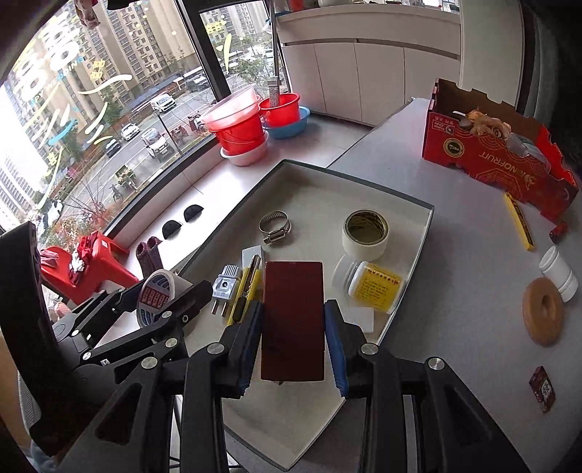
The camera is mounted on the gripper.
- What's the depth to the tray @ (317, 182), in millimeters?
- 284 millimeters
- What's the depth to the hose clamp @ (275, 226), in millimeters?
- 263 millimeters
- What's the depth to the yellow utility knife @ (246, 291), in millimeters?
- 213 millimeters
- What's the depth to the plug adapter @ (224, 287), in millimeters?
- 217 millimeters
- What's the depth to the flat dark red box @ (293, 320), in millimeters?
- 112 millimeters
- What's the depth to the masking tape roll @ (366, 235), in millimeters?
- 236 millimeters
